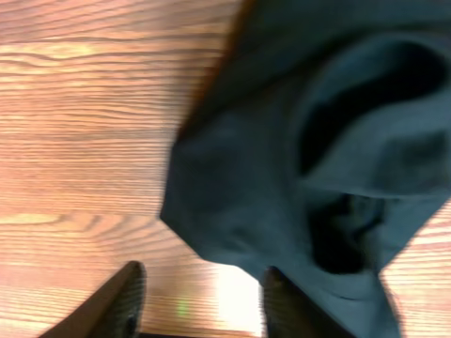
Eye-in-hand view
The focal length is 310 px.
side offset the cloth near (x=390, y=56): right by 9.9 centimeters
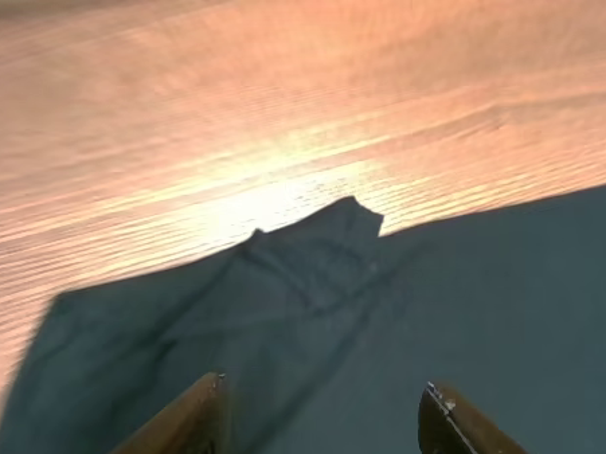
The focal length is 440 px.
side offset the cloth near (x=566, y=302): right by 19.5 centimeters
